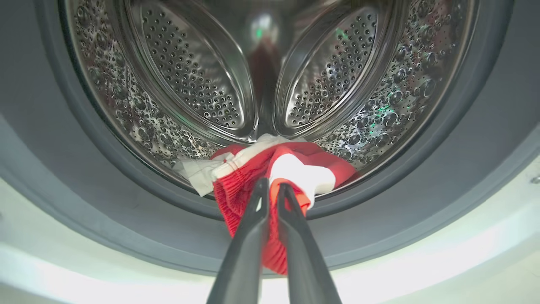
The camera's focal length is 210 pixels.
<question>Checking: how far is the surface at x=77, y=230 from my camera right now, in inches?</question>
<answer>4.3 inches</answer>
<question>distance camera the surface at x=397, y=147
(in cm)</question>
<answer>18.3 centimeters</answer>
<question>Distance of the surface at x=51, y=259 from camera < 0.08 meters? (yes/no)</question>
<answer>No</answer>
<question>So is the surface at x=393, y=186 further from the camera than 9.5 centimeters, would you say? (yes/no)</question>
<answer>Yes</answer>
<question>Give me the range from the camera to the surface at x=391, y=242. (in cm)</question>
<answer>16.0 centimeters</answer>
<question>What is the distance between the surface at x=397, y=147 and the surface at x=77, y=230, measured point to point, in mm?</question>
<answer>237 millimeters</answer>
